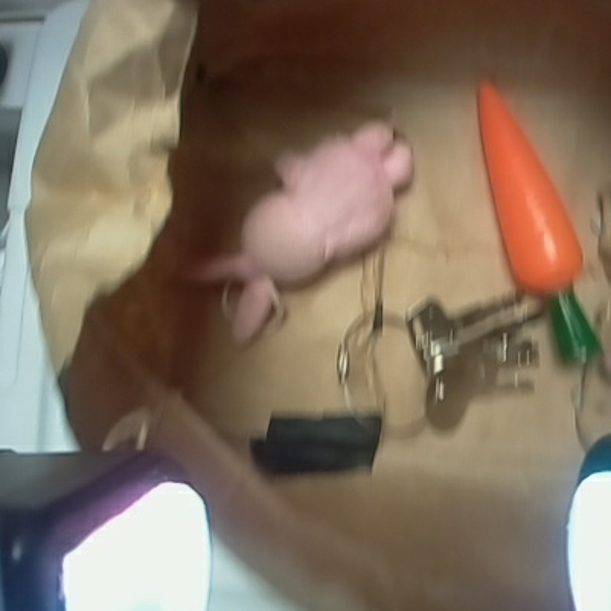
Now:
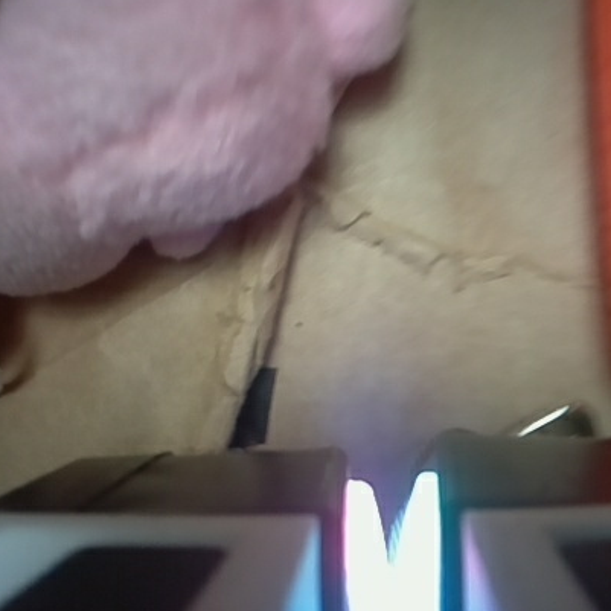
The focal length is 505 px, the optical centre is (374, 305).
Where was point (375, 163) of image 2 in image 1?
[408, 215]
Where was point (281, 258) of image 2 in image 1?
[380, 256]
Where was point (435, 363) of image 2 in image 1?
[443, 289]
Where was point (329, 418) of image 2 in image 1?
[406, 316]
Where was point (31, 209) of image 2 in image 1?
[314, 249]
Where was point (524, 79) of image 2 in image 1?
[461, 172]
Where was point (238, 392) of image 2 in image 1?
[371, 309]
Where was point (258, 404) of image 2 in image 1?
[378, 314]
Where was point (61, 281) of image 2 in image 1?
[313, 273]
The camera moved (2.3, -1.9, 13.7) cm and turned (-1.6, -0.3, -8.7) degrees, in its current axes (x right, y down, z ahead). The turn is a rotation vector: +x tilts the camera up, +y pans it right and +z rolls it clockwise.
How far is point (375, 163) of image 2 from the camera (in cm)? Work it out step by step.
Same point in image 1: (408, 215)
Lens distortion: small
With the camera's turn undone = (408, 215) rotated by (1.6, 0.3, 8.7) degrees = (425, 207)
Parallax in x = 425 − 375 = 50 px
Pixels from centre = 425 − 374 = 51 px
Depth = (focal length × move right − pixels from centre × move ahead) / parallax = (505 × 2.3 − 51 × 13.7) / 50 = (1161.5 − 698.7) / 50 = 462.8 / 50 = 9.3 cm
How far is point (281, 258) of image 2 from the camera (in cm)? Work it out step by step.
Same point in image 1: (380, 256)
Lens distortion: small
With the camera's turn undone = (380, 256) rotated by (1.6, 0.3, 8.7) degrees = (391, 243)
Parallax in x = 391 − 281 = 110 px
Pixels from centre = 391 − 374 = 17 px
Depth = (focal length × move right − pixels from centre × move ahead) / parallax = (505 × 2.3 − 17 × 13.7) / 110 = (1161.5 − 232.9) / 110 = 928.6 / 110 = 8.4 cm
